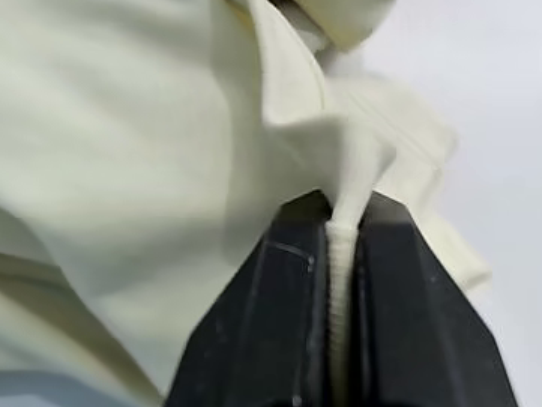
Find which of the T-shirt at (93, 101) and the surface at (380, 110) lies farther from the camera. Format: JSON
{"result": "surface at (380, 110)"}
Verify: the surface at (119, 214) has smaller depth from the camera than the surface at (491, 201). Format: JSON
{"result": true}
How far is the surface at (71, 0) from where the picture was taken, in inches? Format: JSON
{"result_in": 5.2}
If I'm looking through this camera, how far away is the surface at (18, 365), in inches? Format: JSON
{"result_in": 5.0}
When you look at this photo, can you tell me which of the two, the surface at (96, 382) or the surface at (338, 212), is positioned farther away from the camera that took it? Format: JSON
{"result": "surface at (96, 382)"}
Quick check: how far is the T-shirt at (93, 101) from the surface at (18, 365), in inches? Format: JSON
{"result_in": 2.7}
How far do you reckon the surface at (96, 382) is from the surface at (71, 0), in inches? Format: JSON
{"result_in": 4.0}
